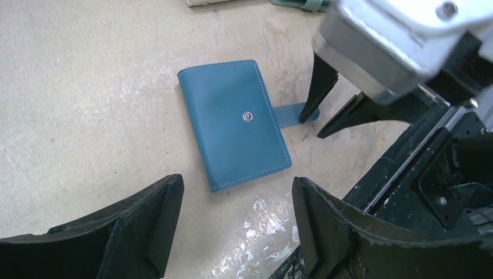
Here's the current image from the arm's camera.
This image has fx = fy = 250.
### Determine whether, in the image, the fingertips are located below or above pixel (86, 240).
above

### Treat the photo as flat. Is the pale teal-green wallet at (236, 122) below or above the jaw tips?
above

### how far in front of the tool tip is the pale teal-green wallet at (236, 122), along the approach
about 7.2 cm

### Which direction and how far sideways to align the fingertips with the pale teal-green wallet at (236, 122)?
0.4 cm left

